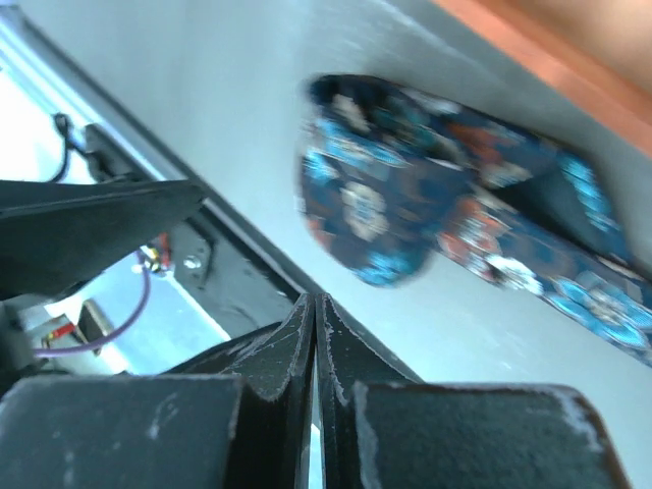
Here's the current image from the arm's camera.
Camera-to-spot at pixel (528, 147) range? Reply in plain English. The depth of the spot at pixel (528, 147) is 169 mm.
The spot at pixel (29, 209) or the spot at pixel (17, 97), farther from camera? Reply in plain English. Between the spot at pixel (29, 209) and the spot at pixel (17, 97), the greater distance from the camera belongs to the spot at pixel (17, 97).
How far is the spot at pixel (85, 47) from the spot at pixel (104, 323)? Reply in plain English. distance from the spot at pixel (85, 47) to the spot at pixel (104, 323) is roughly 457 mm
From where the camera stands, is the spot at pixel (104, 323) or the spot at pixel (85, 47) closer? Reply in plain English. Out of the spot at pixel (104, 323) and the spot at pixel (85, 47), closest to the camera is the spot at pixel (85, 47).
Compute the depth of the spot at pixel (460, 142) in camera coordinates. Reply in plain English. Along the camera's viewing axis, the spot at pixel (460, 142) is 184 mm out.
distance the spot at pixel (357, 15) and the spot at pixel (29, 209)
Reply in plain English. The real-world distance between the spot at pixel (357, 15) and the spot at pixel (29, 209) is approximately 168 mm.
